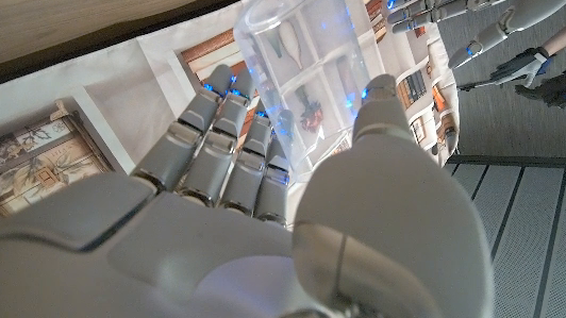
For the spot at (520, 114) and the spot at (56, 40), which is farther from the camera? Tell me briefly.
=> Farther: the spot at (520, 114)
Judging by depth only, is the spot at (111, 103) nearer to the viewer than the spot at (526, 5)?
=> no
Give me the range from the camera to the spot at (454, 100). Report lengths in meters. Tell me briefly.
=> Approximately 1.036 m.
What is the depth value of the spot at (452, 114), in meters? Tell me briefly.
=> The camera is 1.049 m from the spot at (452, 114).
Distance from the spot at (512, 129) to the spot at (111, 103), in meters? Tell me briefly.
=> Roughly 2.347 m in a straight line.
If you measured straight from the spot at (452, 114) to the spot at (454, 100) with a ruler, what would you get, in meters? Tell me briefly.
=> roughly 0.055 m
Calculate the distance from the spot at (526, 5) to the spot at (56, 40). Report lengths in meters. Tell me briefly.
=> That's roughly 0.603 m.
